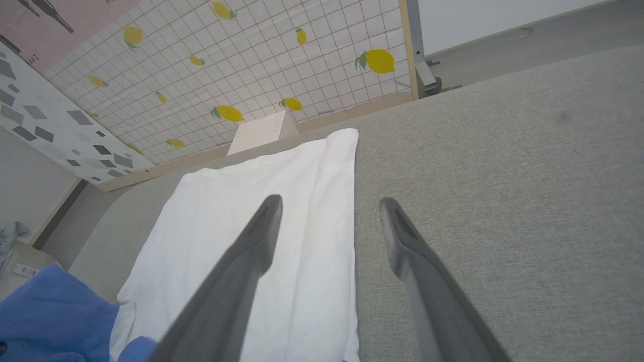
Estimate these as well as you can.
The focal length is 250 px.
Judging from the image, how far is the spot at pixel (268, 222) from the spot at pixel (245, 29)?
a. 83 cm b. 335 cm c. 167 cm d. 673 cm
Answer: a
The spot at pixel (233, 312) or the spot at pixel (427, 190), which one's closer?
a. the spot at pixel (233, 312) b. the spot at pixel (427, 190)
Answer: a
camera to the spot at pixel (575, 114) distance pls
a. 15 cm b. 25 cm
Answer: b
